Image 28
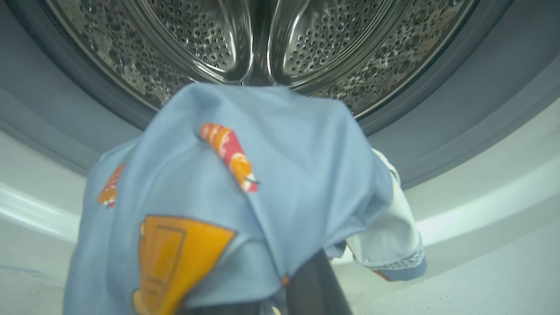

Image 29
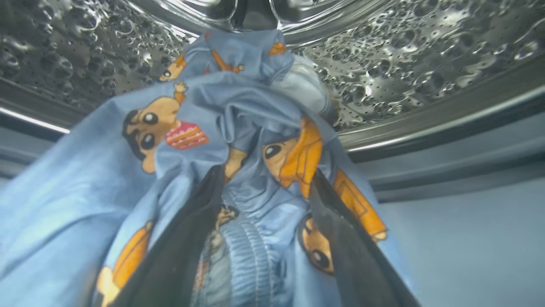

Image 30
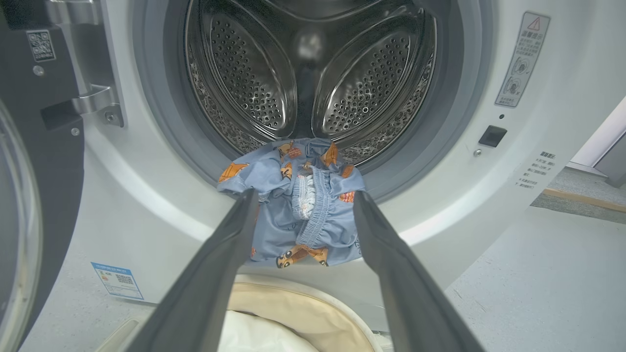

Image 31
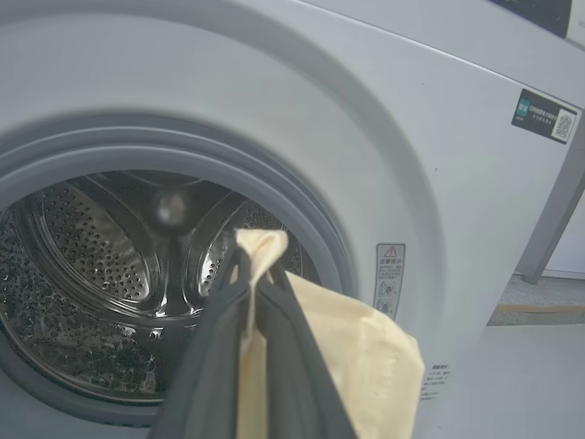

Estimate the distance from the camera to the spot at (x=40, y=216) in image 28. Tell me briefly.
Its depth is about 160 mm.
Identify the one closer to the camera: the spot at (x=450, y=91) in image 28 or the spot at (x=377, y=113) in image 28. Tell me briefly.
I'd say the spot at (x=450, y=91) in image 28.
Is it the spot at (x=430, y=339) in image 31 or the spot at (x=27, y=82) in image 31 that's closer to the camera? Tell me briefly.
Should be the spot at (x=27, y=82) in image 31.
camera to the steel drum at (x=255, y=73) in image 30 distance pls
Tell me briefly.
563 mm or so.
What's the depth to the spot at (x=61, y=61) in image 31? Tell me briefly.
118 mm, roughly.
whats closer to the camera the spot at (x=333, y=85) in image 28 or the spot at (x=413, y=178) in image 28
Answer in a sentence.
It looks like the spot at (x=413, y=178) in image 28 is nearer.
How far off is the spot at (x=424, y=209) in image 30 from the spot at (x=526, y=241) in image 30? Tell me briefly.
Approximately 915 mm.
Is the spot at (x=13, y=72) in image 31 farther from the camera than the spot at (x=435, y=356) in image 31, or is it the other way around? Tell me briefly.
The spot at (x=435, y=356) in image 31 is farther.
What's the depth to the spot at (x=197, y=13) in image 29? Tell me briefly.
321 mm from the camera.
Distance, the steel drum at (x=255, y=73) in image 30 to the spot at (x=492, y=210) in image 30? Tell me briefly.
Roughly 526 mm.
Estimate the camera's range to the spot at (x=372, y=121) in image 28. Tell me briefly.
Approximately 189 mm.
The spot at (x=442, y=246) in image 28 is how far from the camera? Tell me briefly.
About 183 mm.
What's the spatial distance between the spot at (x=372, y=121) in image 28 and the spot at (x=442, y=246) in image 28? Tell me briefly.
Roughly 126 mm.
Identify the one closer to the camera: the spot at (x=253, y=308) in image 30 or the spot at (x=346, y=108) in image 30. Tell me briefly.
Should be the spot at (x=253, y=308) in image 30.
